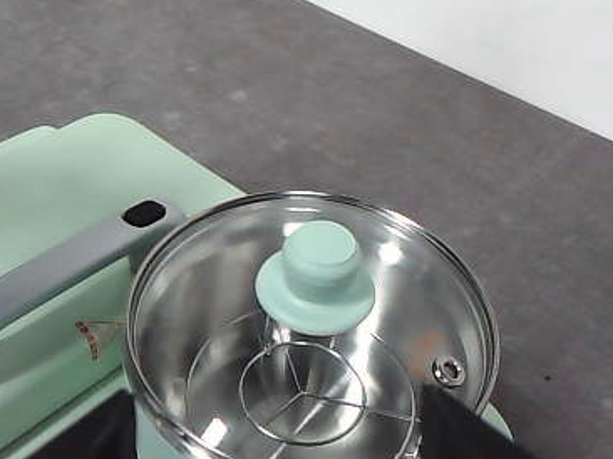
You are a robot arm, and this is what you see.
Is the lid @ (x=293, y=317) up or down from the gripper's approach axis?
down
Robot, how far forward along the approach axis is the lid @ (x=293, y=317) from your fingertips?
~0.160 meters
